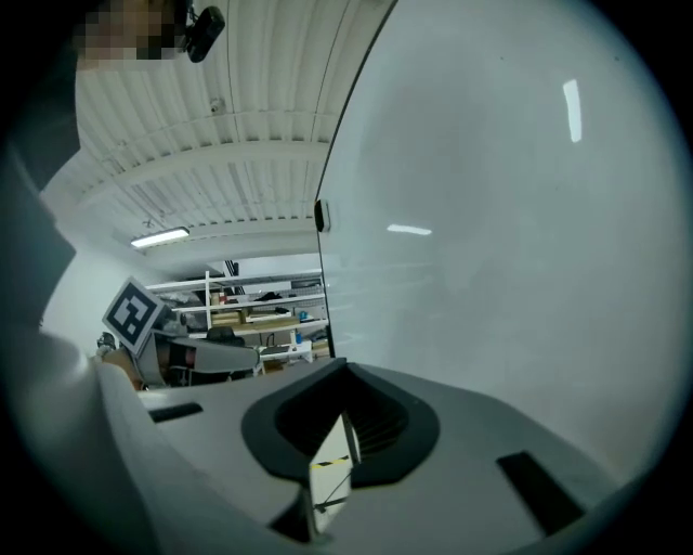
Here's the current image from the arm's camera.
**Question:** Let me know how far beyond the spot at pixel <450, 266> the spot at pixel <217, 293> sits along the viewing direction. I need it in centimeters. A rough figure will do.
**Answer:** I'd say 201 cm.

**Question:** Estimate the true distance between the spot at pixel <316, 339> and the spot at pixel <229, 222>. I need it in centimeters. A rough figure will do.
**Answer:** I get 251 cm.

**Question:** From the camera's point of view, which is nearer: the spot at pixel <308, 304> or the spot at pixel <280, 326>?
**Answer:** The closer one is the spot at pixel <280, 326>.

